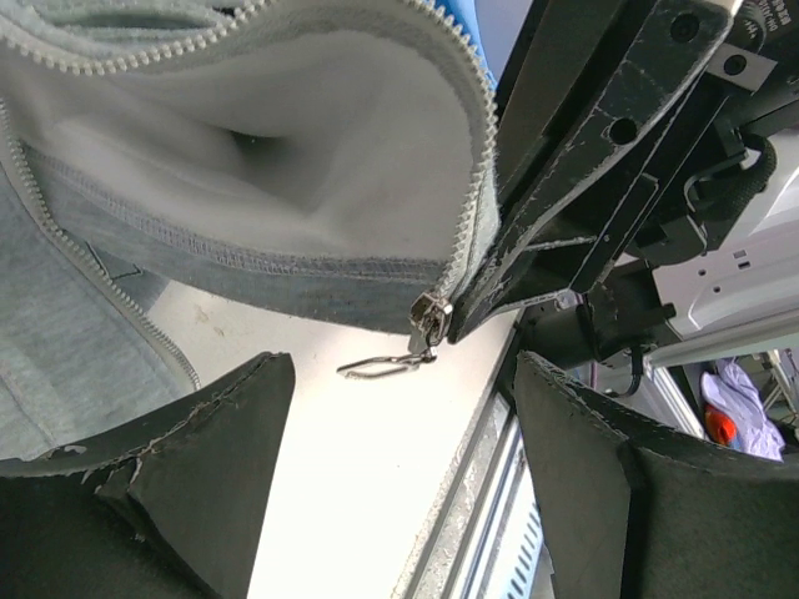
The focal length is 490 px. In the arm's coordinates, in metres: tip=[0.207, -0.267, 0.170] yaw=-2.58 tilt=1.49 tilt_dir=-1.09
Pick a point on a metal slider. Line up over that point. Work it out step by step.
Metal slider: at (431, 315)
Spot straight below the gripper: (400, 363)
Gap right in the image ≈ -0.010 m, ignoring height (the point only appears right of the landing spot because of the viewpoint)
Gap up in the image ≈ 0.003 m
Image right, in the arm's axes = (cos(yaw), sin(yaw)) = (cos(-2.58), sin(-2.58)) = (-0.846, -0.533)
Image up, in the arm's axes = (-sin(yaw), cos(yaw)) = (0.533, -0.846)
Move = gap right × image right + gap up × image up = -0.010 × (-0.846, -0.533) + 0.003 × (0.533, -0.846) = (0.010, 0.003) m
New position = tip + move = (0.207, -0.267) + (0.010, 0.003) = (0.217, -0.264) m
Length of the move = √(0.010² + 0.003²) = 0.010 m
Lined up already (within 0.02 m)? 0.010 < 0.02, so yes
